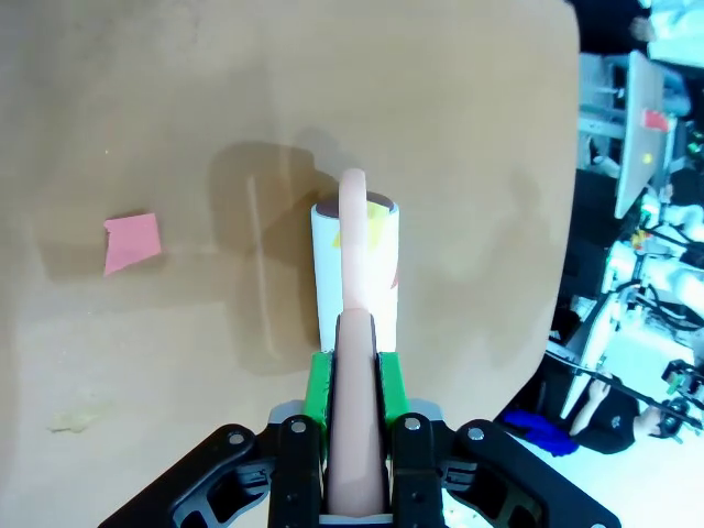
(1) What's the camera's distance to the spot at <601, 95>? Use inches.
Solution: Depth: 120 inches.
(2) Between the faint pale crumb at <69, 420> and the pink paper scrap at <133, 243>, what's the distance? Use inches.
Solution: They're about 4 inches apart.
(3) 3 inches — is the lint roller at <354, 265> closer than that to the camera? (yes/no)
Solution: No
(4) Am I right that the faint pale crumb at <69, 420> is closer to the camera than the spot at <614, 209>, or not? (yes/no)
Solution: Yes
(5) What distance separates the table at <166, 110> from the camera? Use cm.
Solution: It's roughly 15 centimetres from the lens.
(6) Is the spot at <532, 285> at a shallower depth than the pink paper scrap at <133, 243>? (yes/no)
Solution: No
